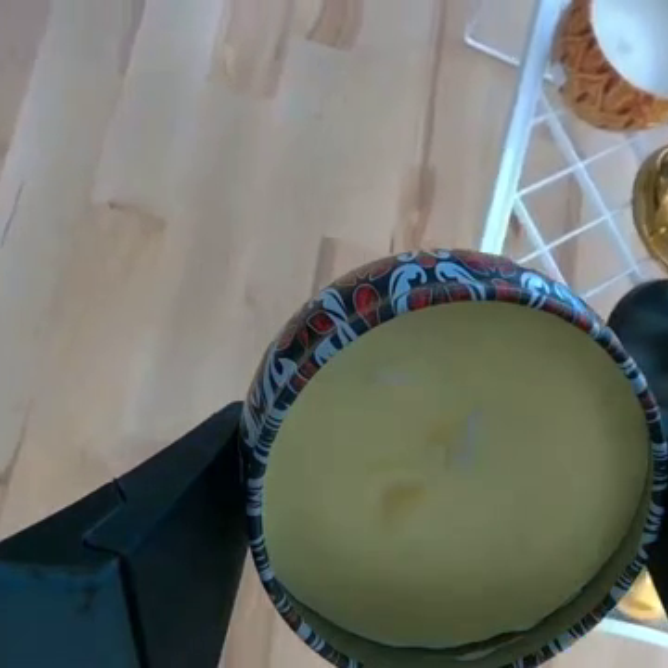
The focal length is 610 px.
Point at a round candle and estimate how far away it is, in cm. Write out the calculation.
Position in the image: (457, 472)
Edge pixels: (266, 475), (646, 475)
Size in the image = 646 - 266 = 380 px
True size ≈ 5.7 cm
Distance from the camera = focal length × true size / size in the image = 610 × 5.7 / 380 = 9.2 cm
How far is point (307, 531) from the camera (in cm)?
8.6
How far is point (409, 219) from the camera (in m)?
0.389
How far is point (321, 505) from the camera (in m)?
0.086
